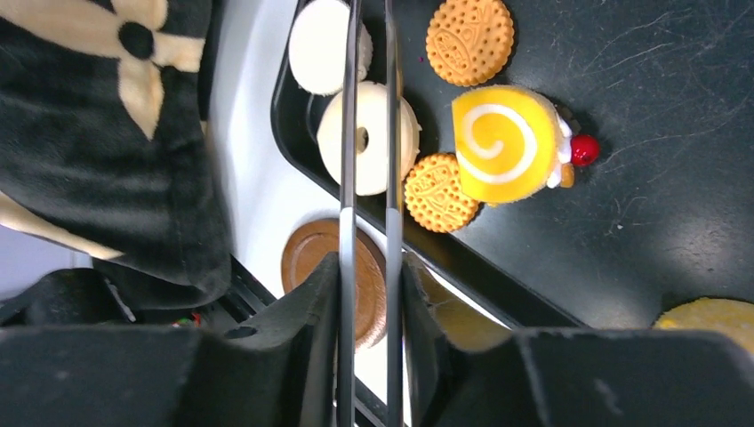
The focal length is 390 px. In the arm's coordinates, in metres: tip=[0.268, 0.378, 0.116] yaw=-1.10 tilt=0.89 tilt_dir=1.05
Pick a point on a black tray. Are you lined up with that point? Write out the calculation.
Black tray: pixel (592, 253)
Going straight down, the gripper lands at: (463, 219)
Gap right in the image: about 0.067 m
Gap up in the image: about -0.013 m
Image right, in the arm's axes = (cos(yaw), sin(yaw)) = (cos(-1.10), sin(-1.10)) = (0.454, -0.891)
Image up, in the arm's axes = (-sin(yaw), cos(yaw)) = (0.891, 0.454)
Move = gap right * image right + gap up * image up = 0.067 * (0.454, -0.891) + (-0.013) * (0.891, 0.454) = (0.019, -0.066) m
Target = tip + move = (0.268, 0.378) + (0.019, -0.066) = (0.287, 0.312) m
Distance to move = sqrt(0.019^2 + (-0.066)^2) = 0.069 m
Lined up (within 0.02 m)? 0.069 >= 0.02, so no
